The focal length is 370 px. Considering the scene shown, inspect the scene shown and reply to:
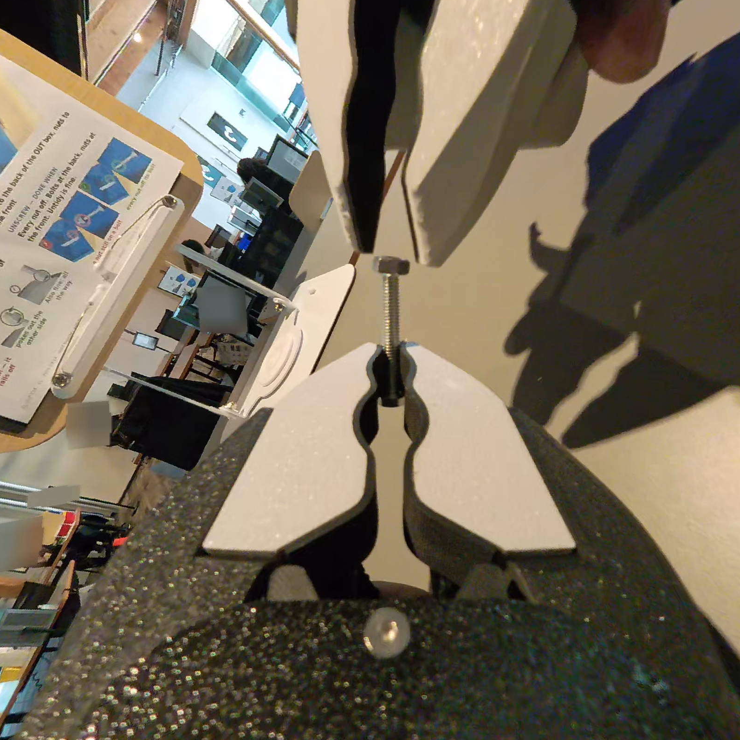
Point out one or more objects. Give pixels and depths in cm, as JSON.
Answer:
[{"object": "bolt", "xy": [390, 315], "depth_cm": 11.7}, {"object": "table", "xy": [669, 537], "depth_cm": 10.2}]

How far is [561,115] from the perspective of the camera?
0.331 ft

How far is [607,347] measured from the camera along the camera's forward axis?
0.14 meters

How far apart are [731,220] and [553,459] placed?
0.407 ft

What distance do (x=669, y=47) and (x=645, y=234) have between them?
120 millimetres

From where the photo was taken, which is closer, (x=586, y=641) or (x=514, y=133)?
(x=586, y=641)

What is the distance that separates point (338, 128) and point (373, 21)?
0.03 meters

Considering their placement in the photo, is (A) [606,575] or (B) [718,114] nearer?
(A) [606,575]

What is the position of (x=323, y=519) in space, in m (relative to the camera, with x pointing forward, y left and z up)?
(0.069, 0.008, -0.028)

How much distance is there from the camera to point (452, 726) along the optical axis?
0.133 ft

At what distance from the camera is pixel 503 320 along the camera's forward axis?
7.53 inches

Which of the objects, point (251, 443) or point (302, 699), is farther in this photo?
point (251, 443)

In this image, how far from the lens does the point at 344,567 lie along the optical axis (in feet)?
0.24

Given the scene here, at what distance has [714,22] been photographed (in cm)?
17.2

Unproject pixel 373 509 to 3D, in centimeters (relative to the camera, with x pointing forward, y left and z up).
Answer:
(7.3, -0.1, -2.8)

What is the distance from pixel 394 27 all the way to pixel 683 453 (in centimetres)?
14.5

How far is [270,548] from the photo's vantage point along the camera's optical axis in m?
0.06

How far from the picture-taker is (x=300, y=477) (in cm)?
7.8
